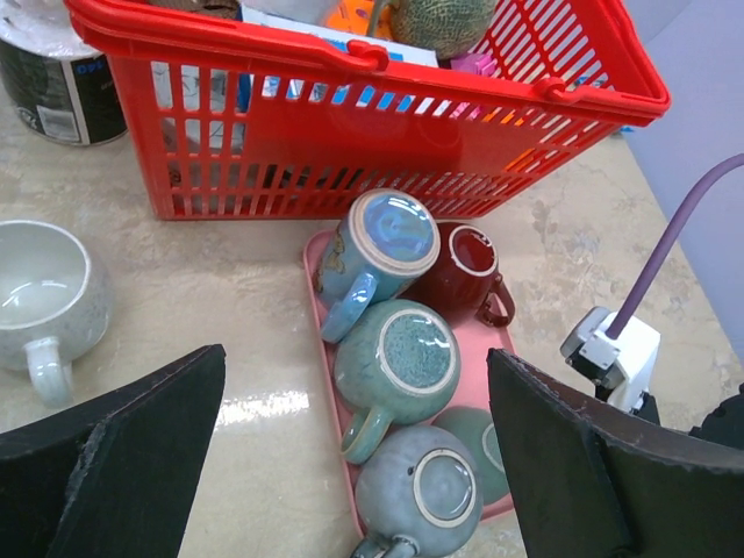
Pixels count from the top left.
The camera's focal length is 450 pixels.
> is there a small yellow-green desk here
no
